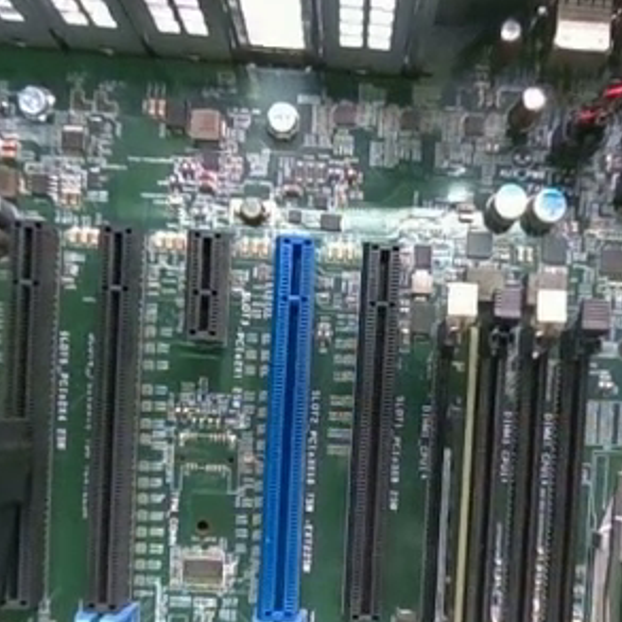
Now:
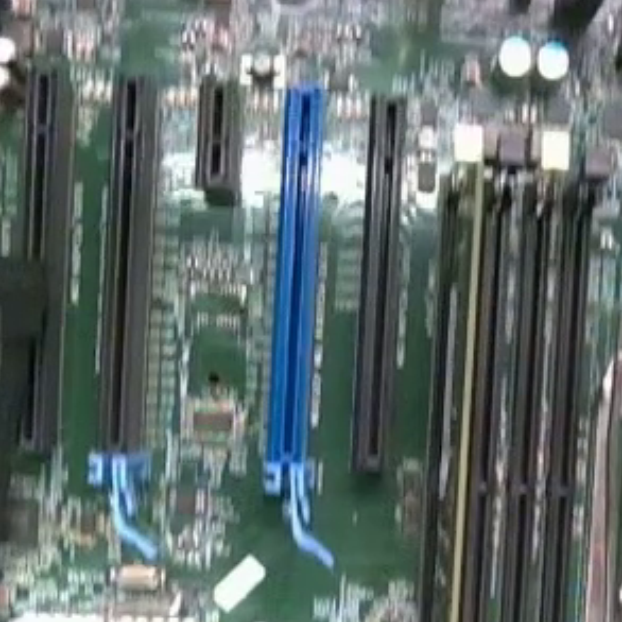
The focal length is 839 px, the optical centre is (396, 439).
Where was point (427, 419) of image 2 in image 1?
[421, 566]
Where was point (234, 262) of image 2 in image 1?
[224, 409]
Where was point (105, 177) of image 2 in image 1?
[91, 324]
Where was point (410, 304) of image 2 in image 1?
[404, 451]
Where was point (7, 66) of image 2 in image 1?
out of view
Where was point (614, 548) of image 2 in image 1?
out of view
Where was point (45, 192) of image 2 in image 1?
[30, 344]
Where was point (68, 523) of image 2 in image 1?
out of view
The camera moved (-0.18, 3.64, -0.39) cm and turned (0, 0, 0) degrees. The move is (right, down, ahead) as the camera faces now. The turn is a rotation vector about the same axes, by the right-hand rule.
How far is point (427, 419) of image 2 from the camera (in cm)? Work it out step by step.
Same point in image 1: (421, 566)
Lens distortion: small
Corrected for the turn = (421, 566) rotated by (0, 0, 0) degrees = (421, 566)
Shift in y = 566 - 419 = 147 px
Pixels from centre = 566 - 439 = 127 px
Depth = (focal length × move down - pixels from centre × move ahead) / shift = (839 × 3.64 - 127 × (-0.39)) / 147 = (3053.96 - (-49.53)) / 147 = 3103.49 / 147 = 21.1 cm
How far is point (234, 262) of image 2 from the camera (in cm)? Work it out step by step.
Same point in image 1: (224, 409)
Lens distortion: small
Corrected for the turn = (224, 409) rotated by (0, 0, 0) degrees = (224, 409)
Shift in y = 409 - 262 = 147 px
Pixels from centre = 409 - 439 = -30 px
Depth = (focal length × move down - pixels from centre × move ahead) / shift = (839 × 3.64 - (-30) × (-0.39)) / 147 = (3053.96 - 11.7) / 147 = 3042.26 / 147 = 20.7 cm
